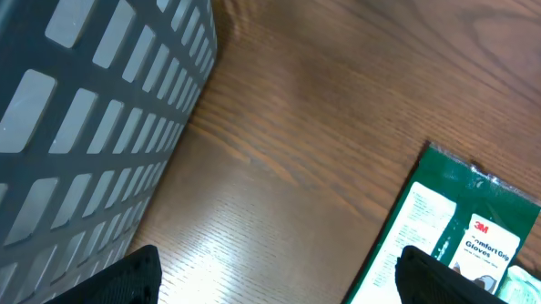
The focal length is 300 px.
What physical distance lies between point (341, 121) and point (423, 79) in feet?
0.339

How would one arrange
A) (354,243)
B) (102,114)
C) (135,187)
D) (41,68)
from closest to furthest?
(41,68)
(102,114)
(135,187)
(354,243)

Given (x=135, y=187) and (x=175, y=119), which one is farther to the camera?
(x=175, y=119)

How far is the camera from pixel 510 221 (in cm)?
30.7

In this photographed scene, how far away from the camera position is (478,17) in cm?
32.5

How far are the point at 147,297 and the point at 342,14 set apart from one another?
33.0 cm

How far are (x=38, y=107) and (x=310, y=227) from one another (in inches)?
10.70

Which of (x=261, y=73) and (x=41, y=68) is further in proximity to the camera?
(x=261, y=73)

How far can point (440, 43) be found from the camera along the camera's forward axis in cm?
32.4

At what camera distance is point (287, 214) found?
1.050ft

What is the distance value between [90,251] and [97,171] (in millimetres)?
72

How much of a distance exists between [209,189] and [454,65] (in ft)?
0.996

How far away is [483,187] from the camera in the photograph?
0.312 meters

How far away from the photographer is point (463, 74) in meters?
0.323

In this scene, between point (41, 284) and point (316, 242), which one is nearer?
point (41, 284)

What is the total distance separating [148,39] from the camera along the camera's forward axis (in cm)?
13.8

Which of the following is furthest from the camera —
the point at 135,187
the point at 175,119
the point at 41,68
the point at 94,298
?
the point at 175,119

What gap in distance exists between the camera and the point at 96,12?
0.325 ft

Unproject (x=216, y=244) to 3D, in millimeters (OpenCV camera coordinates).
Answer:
(-59, 100, 320)

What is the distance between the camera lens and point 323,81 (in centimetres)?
32.4

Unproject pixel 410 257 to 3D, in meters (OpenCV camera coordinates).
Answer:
(0.041, 0.031, 0.086)

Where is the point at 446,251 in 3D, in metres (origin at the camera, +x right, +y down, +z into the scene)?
(0.187, 0.106, 0.304)

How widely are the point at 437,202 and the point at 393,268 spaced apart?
0.279 ft
